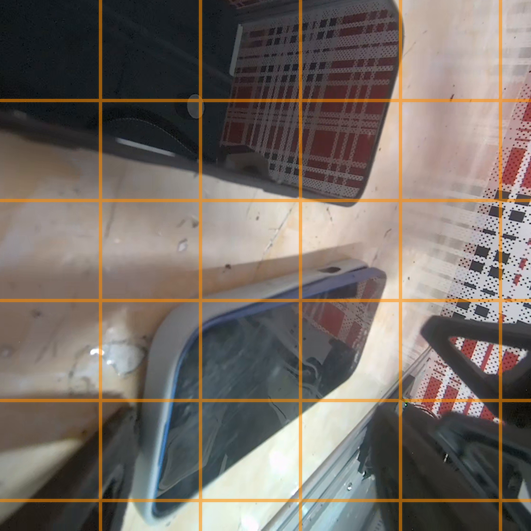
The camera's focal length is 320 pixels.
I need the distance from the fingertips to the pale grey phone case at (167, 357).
Roughly 0.03 m
